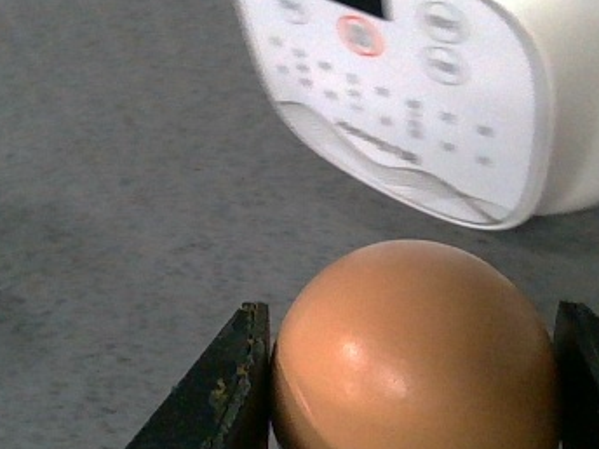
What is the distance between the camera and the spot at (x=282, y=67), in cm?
31.5 cm
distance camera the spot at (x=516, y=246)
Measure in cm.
32.3 cm
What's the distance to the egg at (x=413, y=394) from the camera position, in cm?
8.3 cm
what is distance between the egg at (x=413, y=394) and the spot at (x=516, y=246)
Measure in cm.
25.6 cm
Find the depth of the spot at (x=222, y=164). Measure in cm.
39.4 cm
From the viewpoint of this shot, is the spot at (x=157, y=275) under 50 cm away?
yep
